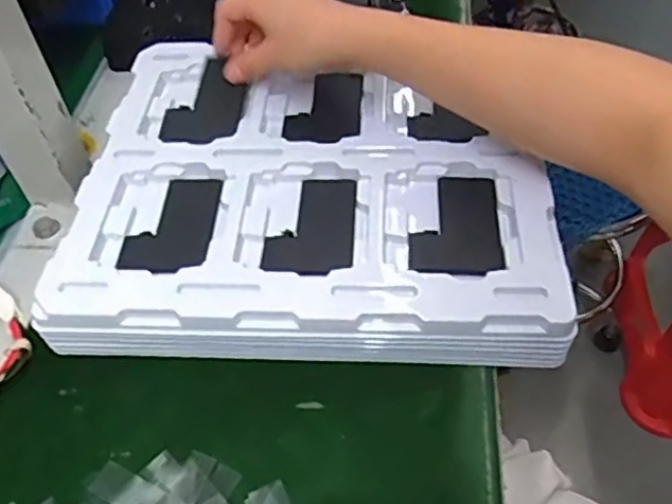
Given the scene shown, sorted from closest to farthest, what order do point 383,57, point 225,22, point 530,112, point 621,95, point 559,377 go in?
point 621,95
point 530,112
point 383,57
point 225,22
point 559,377

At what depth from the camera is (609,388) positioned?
3.940ft

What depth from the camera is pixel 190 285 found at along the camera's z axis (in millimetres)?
391

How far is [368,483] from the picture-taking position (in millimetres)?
353

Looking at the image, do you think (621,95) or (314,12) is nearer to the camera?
(621,95)

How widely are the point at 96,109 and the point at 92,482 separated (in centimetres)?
33.9

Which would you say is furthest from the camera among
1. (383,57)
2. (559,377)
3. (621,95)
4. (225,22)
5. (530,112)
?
(559,377)

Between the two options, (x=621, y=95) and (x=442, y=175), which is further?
(x=442, y=175)

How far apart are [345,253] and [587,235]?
1.959 ft

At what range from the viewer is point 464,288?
38.0 cm

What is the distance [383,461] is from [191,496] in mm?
106

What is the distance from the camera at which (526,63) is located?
1.232 ft

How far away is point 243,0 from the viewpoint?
461mm

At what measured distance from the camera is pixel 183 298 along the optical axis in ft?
1.26

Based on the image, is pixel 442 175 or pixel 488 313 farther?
pixel 442 175

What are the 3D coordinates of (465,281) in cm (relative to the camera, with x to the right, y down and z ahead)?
(7.7, 1.7, 38.4)

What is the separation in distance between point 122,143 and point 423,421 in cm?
29.1

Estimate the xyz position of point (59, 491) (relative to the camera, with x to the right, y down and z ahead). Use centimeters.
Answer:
(-15.2, 13.3, 35.9)

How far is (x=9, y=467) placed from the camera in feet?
1.21

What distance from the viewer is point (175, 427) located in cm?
37.7

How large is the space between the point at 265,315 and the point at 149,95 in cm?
23.5

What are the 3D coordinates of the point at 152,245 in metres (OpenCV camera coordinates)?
(-0.119, -0.004, 0.421)
